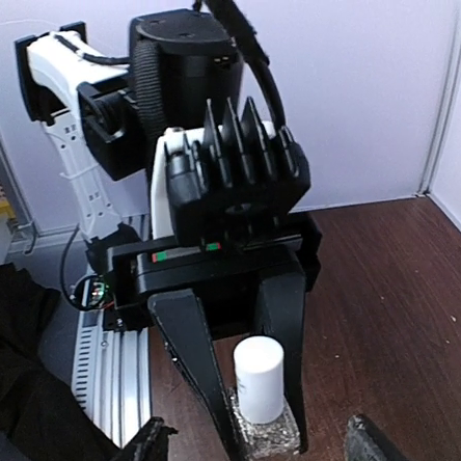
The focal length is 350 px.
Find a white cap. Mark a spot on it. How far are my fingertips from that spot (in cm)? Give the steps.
Where the fingertips would meet: pixel (257, 435), depth: about 9.2 cm
White cap: pixel (258, 353), depth: about 10.6 cm
Forward = object depth - fingertip depth = 10.6 - 9.2 = 1.4 cm
Right of the fingertips: about 0.0 cm
Down from the fingertips: about -2.1 cm
Distance = sqrt(forward^2 + right^2 + down^2) = sqrt(1.4^2 + 0.0^2 + (-2.1)^2) = 2.5 cm
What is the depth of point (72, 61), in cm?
28.5
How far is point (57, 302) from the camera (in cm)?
58.8
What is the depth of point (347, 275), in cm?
64.2
